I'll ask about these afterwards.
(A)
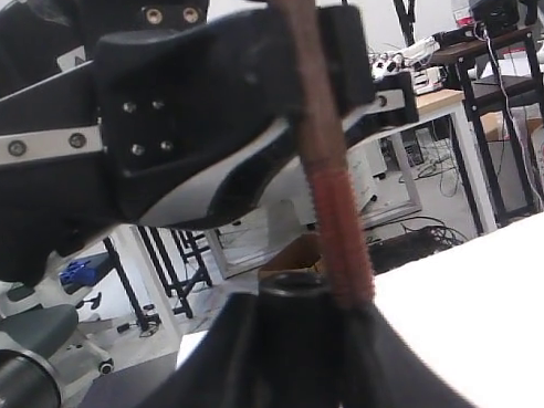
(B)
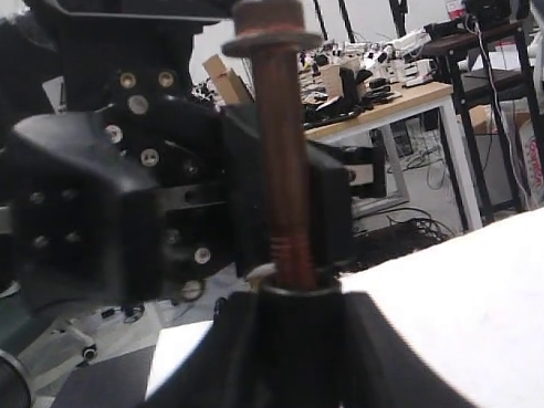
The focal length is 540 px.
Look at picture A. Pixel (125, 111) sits 15 centimeters from the camera.
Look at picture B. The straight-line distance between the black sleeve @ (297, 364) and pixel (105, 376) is 63 centimeters.
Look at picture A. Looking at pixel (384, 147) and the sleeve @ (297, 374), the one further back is pixel (384, 147).
